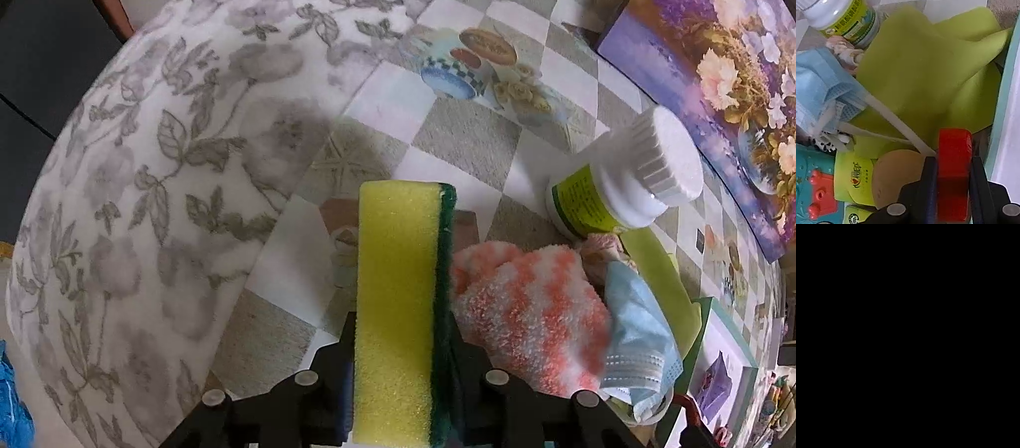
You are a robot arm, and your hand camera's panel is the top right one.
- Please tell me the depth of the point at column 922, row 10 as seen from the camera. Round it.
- Approx. 24 centimeters.
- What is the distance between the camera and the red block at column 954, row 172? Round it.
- Approx. 11 centimeters.
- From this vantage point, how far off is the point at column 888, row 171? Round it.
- Approx. 15 centimeters.
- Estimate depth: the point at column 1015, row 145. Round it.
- Approx. 16 centimeters.
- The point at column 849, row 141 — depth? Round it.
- Approx. 18 centimeters.
